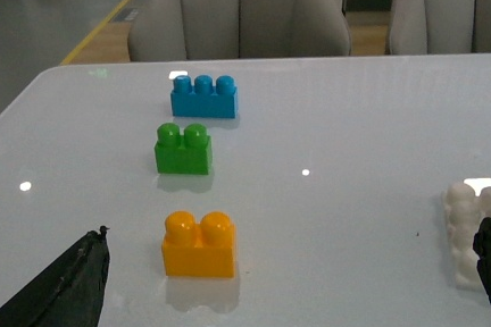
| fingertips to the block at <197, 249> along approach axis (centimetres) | 21.7 |
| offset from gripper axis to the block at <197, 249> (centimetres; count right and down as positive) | (-4.6, 22.4) |
